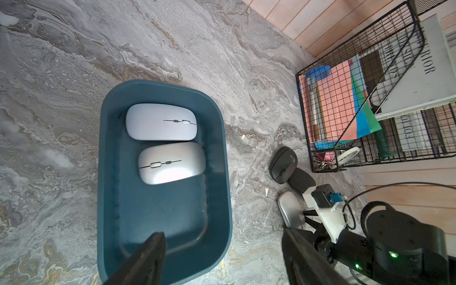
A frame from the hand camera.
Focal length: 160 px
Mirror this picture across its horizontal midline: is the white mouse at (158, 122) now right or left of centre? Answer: Left.
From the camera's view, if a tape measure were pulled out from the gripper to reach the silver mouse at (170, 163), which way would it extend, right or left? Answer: Left.
